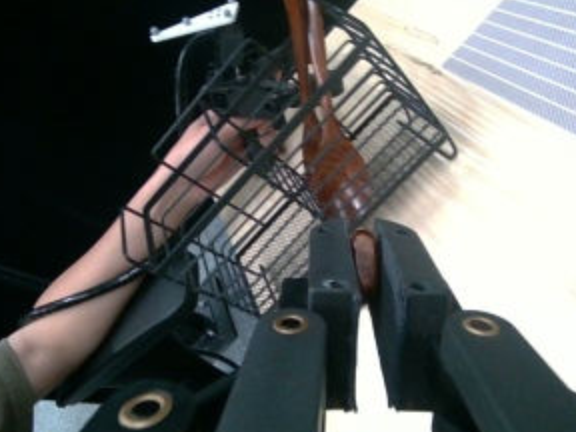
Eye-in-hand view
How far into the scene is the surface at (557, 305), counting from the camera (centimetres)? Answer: 23.1 centimetres
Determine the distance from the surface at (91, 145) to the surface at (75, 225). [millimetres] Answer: 250 millimetres
